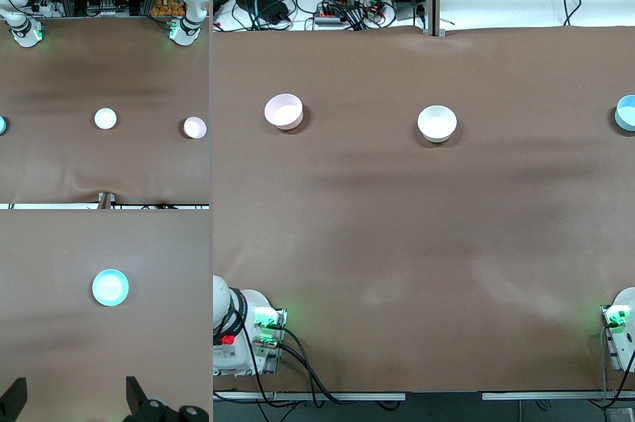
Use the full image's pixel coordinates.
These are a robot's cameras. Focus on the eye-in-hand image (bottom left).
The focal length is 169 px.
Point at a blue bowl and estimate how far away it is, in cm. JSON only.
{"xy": [110, 287], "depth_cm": 59.2}
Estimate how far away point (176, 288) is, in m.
0.588
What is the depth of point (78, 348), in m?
0.636
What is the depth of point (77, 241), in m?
0.571
